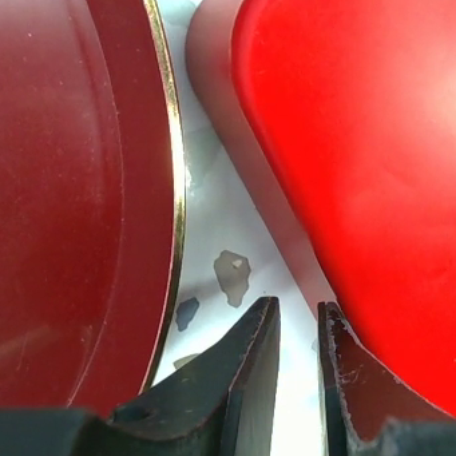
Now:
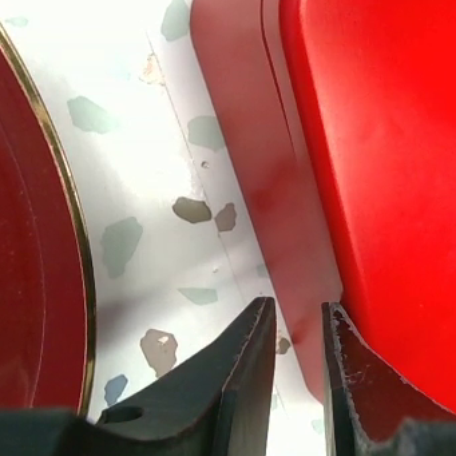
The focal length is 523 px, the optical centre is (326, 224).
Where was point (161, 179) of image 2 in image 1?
hidden
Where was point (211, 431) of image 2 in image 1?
on the gripper
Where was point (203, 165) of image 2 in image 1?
hidden
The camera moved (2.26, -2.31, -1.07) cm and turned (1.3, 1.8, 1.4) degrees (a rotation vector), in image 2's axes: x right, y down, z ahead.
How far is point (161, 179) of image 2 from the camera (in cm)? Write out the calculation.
In image 1: hidden, so can't triangulate
Depth ≈ 16.8 cm
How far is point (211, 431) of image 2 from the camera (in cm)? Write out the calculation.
In image 1: it moves with the camera, so can't triangulate
Depth ≈ 6.5 cm
